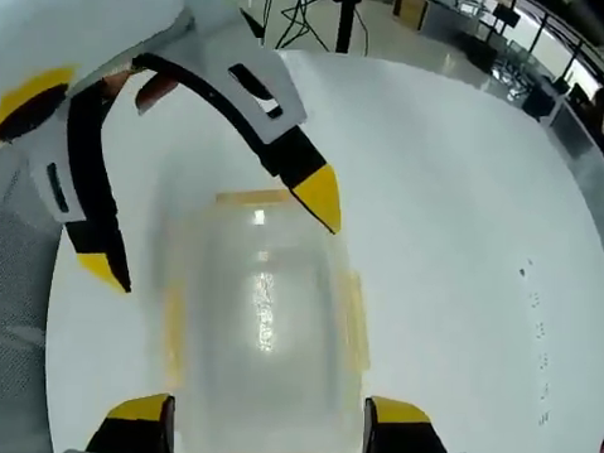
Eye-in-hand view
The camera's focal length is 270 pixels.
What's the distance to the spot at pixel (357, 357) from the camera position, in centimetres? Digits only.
20.2
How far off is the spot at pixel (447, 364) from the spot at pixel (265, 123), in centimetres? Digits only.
25.3
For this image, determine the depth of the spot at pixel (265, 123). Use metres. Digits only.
0.092
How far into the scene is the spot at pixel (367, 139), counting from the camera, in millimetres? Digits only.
336
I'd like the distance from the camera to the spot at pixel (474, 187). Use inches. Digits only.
12.9
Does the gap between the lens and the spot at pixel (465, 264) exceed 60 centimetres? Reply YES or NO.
NO
